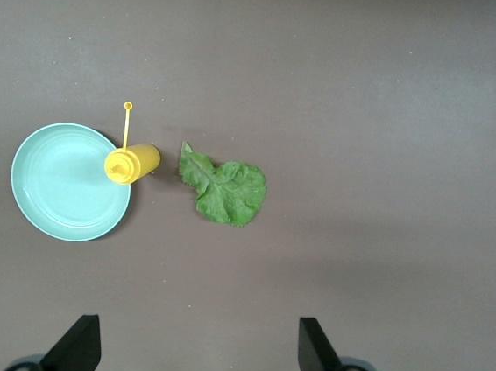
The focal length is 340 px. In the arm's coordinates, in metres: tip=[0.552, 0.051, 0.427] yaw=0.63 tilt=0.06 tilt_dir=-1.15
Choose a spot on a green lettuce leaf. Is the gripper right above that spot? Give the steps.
Green lettuce leaf: pixel (231, 189)
Spot straight below the gripper: (218, 194)
Offset right in the image ≈ 0.022 m
Offset up in the image ≈ 0.008 m
Image right, in the arm's axes = (cos(yaw), sin(yaw)) = (cos(0.63), sin(0.63)) = (0.808, 0.589)
Image up, in the arm's axes = (-sin(yaw), cos(yaw)) = (-0.589, 0.808)
Move = offset right × image right + offset up × image up = 0.022 × (0.808, 0.589) + 0.008 × (-0.589, 0.808) = (0.013, 0.019) m
Goal = tip + move = (0.552, 0.051) + (0.013, 0.019) = (0.565, 0.070) m
Distance to move = √(0.013² + 0.019²) = 0.023 m
Lined up (within 0.02 m)? 0.023 ≥ 0.02, so no
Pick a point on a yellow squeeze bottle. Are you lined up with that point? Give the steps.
Yellow squeeze bottle: pixel (126, 164)
Spot straight below the gripper: (218, 194)
Offset right in the image ≈ -0.111 m
Offset up in the image ≈ 0.061 m
Image right, in the arm's axes = (cos(yaw), sin(yaw)) = (cos(0.63), sin(0.63)) = (0.808, 0.589)
Image up, in the arm's axes = (-sin(yaw), cos(yaw)) = (-0.589, 0.808)
Move = offset right × image right + offset up × image up = -0.111 × (0.808, 0.589) + 0.061 × (-0.589, 0.808) = (-0.126, -0.016) m
Goal = tip + move = (0.552, 0.051) + (-0.126, -0.016) = (0.426, 0.035) m
Distance to move = √((-0.126)² + (-0.016)²) = 0.127 m
Lined up (within 0.02 m)? 0.127 ≥ 0.02, so no
